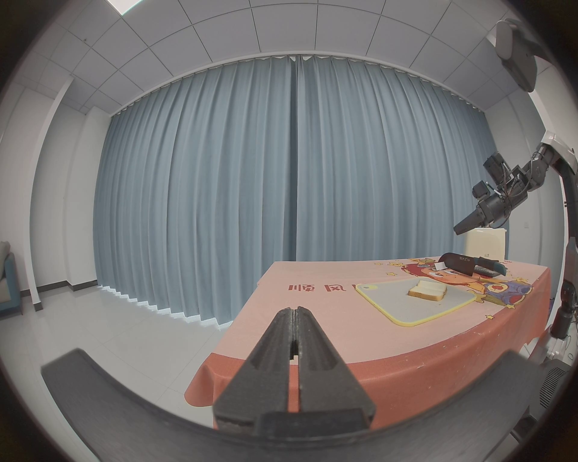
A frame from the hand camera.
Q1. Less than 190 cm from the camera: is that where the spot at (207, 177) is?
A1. yes

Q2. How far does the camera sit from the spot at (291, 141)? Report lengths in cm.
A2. 118.4

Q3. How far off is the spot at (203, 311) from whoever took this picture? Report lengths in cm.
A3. 120.9

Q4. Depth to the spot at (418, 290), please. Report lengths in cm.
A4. 27.4

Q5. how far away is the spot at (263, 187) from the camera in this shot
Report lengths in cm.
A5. 117.7

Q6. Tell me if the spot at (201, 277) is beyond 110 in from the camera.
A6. no

